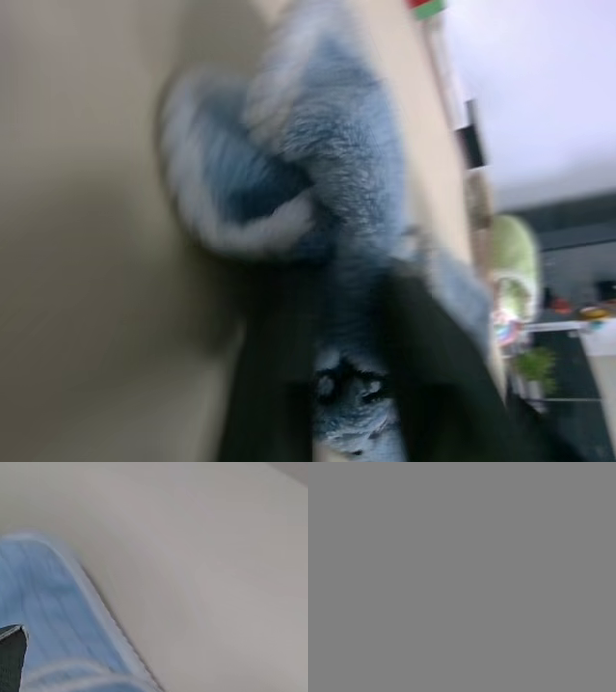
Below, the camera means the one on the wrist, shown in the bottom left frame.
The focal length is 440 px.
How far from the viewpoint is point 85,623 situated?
27.9 centimetres

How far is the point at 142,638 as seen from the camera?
11.11 inches

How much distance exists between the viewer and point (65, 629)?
0.889 feet

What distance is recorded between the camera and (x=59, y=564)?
32.2 centimetres

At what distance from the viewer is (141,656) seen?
0.27m

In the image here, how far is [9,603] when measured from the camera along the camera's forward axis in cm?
28.1

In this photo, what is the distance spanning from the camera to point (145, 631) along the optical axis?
28.8 centimetres

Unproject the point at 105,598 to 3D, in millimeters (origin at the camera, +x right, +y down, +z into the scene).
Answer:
(-34, 16, 308)

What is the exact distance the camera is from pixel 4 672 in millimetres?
84

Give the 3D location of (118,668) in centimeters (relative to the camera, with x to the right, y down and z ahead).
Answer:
(-2.1, 5.3, 25.2)

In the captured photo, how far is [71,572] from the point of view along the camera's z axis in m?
0.32
